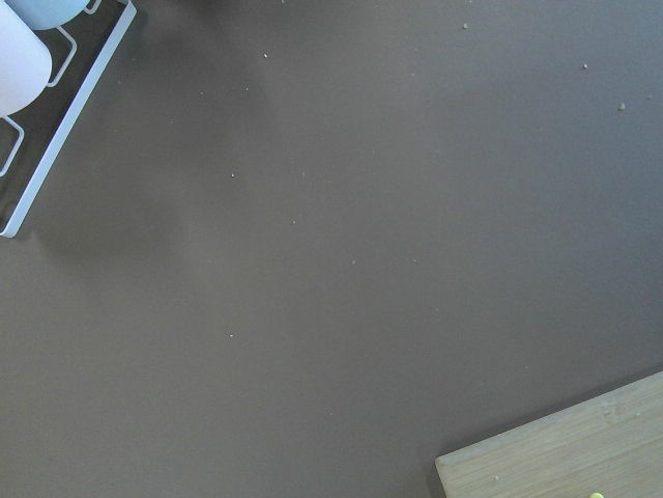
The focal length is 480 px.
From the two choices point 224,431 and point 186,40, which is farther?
point 186,40

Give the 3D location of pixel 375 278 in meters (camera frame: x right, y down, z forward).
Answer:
(0.036, 0.022, 0.404)

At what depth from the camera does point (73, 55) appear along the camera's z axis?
0.416 metres

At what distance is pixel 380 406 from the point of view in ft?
1.278

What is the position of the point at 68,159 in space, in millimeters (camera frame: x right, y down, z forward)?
(-225, -79, 411)

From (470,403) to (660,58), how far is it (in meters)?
0.357

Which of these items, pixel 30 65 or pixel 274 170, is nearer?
pixel 30 65

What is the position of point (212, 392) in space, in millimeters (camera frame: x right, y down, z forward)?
(-96, 113, 388)

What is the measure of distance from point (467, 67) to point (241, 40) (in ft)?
0.667

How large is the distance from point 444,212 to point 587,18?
231 millimetres

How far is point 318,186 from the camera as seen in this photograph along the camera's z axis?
41.3cm

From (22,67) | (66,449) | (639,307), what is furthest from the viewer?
(639,307)

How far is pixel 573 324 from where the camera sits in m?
0.403

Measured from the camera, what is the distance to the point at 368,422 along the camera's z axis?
1.271ft

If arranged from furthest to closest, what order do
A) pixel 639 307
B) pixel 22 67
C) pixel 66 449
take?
pixel 639 307, pixel 66 449, pixel 22 67

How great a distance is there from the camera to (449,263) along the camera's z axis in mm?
407

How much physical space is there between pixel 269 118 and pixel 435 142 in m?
0.146

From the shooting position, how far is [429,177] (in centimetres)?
41.7

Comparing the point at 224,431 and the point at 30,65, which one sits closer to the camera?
the point at 30,65

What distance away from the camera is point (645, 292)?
0.408m

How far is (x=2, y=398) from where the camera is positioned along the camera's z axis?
1.254 ft

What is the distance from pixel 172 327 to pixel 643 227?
40.9 centimetres

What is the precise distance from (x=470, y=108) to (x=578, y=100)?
98mm
